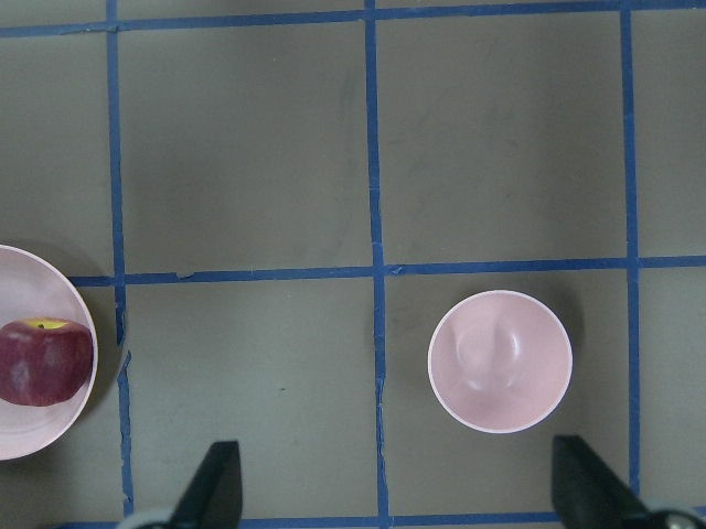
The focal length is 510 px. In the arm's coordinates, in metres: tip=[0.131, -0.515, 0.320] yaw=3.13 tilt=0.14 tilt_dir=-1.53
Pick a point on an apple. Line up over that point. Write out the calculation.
Apple: at (45, 352)
Spot straight below the gripper: (374, 341)
Offset right in the image ≈ -0.264 m
Offset up in the image ≈ 0.003 m
Image right, in the arm's axes = (cos(yaw), sin(yaw)) = (cos(3.13), sin(3.13)) = (-1.000, 0.012)
Image up, in the arm's axes = (-sin(yaw), cos(yaw)) = (-0.012, -1.000)
Move = offset right · image right + offset up · image up = -0.264 · (-1.000, 0.012) + 0.003 · (-0.012, -1.000) = (0.264, -0.006) m
Target = tip + move = (0.131, -0.515) + (0.264, -0.006) = (0.395, -0.521) m
Distance to move = √(0.264² + (-0.006)²) = 0.264 m
Already lined up (within 0.02 m)? 0.264 ≥ 0.02, so no
